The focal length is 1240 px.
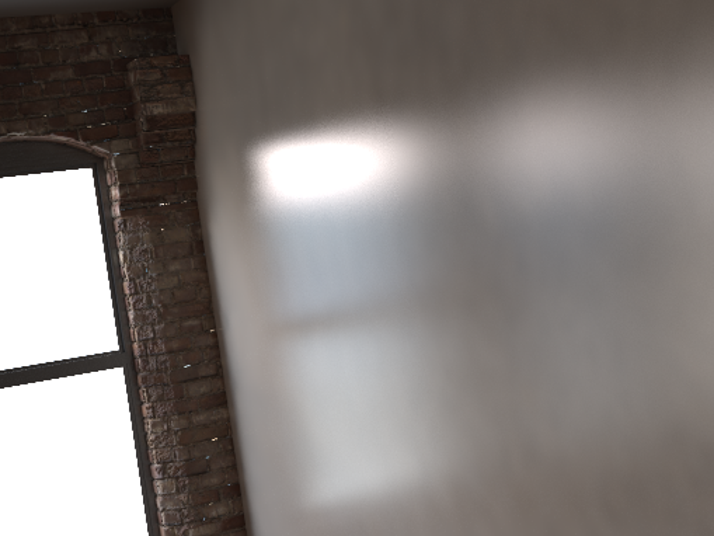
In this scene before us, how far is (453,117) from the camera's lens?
3.82 metres

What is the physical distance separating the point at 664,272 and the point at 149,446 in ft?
12.3

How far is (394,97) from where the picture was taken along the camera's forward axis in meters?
4.15

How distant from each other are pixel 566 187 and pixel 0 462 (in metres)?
3.64

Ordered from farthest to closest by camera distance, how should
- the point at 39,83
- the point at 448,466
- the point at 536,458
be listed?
the point at 39,83
the point at 448,466
the point at 536,458

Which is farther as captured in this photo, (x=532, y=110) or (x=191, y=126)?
(x=191, y=126)

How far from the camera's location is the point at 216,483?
244 inches

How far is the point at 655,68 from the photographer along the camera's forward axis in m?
2.94

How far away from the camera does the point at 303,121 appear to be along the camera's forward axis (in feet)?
16.0

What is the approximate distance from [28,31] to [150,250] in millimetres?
1189

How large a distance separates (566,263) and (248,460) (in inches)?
120

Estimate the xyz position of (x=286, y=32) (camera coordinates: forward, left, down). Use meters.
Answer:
(4.89, 0.28, -0.92)

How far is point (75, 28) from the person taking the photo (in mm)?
5952

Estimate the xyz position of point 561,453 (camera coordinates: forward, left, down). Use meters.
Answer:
(3.54, -0.58, 0.53)

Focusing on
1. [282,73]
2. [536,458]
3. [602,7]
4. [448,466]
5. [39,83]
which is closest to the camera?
[602,7]

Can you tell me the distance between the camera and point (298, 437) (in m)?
5.41

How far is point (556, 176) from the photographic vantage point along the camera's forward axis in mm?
3370

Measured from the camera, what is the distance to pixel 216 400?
20.4 feet

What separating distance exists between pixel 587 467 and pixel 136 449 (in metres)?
3.29

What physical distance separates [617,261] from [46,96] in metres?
3.53

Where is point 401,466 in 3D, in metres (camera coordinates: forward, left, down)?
(4.51, -0.16, 0.72)
